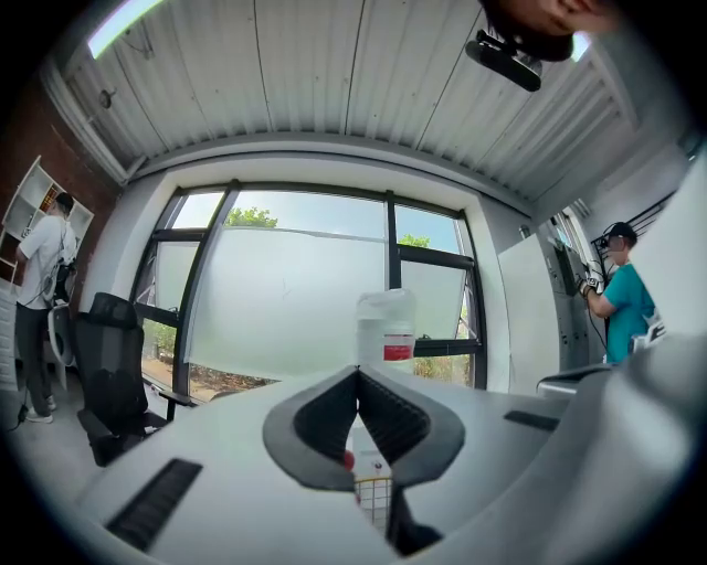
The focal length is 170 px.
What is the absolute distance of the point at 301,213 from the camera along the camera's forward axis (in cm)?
146.2

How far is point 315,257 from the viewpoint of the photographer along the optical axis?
1.354 metres

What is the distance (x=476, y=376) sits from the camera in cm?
117.4

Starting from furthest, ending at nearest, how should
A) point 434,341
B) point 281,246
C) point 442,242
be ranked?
point 442,242
point 281,246
point 434,341

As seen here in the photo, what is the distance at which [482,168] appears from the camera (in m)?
1.339

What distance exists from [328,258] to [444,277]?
106.4 cm

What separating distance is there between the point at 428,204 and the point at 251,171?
1.892 metres

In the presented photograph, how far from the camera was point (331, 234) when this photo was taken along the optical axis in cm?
143.2

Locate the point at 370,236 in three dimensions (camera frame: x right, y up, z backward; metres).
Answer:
(0.155, 0.423, -1.468)

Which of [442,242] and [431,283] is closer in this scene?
[431,283]

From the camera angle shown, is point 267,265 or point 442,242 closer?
point 267,265

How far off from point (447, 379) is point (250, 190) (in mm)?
2711

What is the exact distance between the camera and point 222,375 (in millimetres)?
1017

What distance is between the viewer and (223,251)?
4.193ft

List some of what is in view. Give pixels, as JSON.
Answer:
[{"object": "wire chair", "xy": [376, 500]}]

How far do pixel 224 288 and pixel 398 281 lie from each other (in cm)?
142.8

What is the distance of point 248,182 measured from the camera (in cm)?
147.0

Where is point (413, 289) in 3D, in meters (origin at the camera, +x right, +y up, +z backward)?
(0.507, -0.054, -1.356)
